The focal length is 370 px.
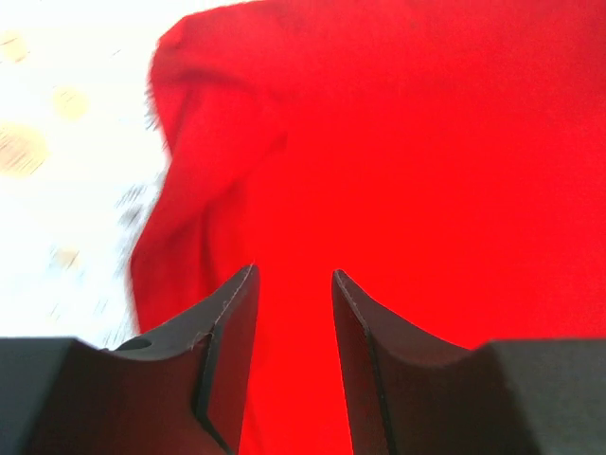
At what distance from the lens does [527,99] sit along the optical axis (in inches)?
10.46

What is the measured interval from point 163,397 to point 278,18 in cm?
22.2

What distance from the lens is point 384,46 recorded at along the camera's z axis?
0.235 m

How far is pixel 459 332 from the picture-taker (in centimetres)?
29.2

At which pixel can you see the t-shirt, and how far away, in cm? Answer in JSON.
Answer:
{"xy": [426, 142], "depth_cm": 25.4}

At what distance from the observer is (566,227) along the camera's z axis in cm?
29.6

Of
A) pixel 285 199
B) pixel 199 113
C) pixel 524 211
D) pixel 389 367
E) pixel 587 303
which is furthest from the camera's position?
pixel 587 303

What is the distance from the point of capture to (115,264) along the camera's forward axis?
0.734 ft

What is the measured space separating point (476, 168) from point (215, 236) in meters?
0.191

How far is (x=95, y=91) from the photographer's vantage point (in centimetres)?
20.4

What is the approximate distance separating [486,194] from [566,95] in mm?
95

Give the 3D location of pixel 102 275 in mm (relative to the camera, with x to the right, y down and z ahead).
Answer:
(-117, 27, 223)

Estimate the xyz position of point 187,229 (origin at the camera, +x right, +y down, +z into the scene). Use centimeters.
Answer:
(-6.6, -0.1, 22.7)

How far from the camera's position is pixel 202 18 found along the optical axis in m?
0.208

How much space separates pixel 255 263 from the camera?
243 millimetres

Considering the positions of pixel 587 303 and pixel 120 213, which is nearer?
pixel 120 213

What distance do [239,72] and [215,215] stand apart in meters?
0.085

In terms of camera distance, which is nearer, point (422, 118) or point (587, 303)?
point (422, 118)
